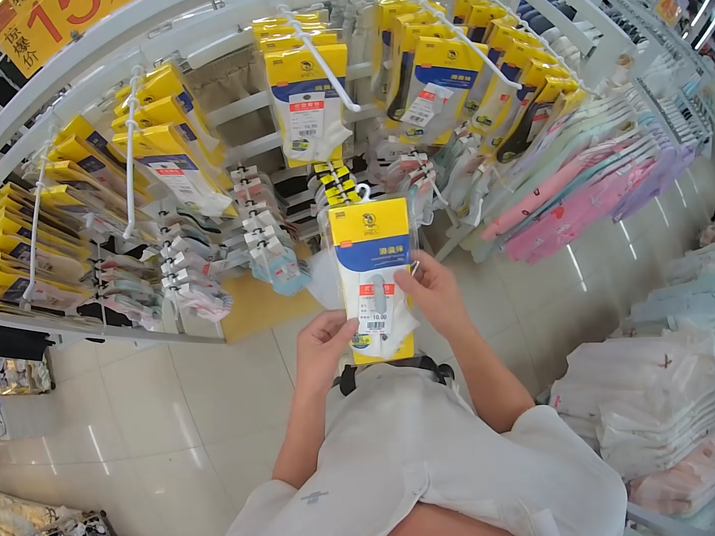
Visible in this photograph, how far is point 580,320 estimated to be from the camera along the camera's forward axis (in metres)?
1.612

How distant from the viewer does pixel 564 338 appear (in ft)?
5.118

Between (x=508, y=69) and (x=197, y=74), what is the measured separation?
1.704 feet

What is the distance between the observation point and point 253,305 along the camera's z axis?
156.2 cm

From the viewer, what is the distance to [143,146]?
0.273 metres

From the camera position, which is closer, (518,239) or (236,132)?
(236,132)

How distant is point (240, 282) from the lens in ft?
5.200

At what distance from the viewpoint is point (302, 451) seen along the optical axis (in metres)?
0.396

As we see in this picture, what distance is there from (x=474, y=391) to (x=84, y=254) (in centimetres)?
75.3

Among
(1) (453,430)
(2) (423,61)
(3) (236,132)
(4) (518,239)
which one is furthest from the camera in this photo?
(4) (518,239)

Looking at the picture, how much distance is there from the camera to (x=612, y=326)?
1.789 m

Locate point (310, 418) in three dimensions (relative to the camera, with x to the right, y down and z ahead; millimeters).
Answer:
(-63, 212, 397)

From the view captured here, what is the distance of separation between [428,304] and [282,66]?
0.333 metres

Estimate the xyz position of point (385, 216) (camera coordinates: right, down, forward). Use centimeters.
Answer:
(3.3, -6.0, 35.8)

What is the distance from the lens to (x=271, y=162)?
750 mm

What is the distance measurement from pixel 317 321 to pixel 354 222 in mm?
146

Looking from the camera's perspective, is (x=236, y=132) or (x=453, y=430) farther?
(x=236, y=132)

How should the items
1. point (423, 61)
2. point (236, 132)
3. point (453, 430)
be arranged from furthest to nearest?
point (236, 132)
point (423, 61)
point (453, 430)

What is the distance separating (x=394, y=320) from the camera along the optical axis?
0.415 metres

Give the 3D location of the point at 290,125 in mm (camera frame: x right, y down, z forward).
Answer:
(-91, -199, 395)

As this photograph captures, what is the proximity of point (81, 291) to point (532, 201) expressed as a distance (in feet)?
3.903

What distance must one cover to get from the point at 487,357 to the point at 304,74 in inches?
16.51

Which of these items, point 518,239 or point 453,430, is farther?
point 518,239
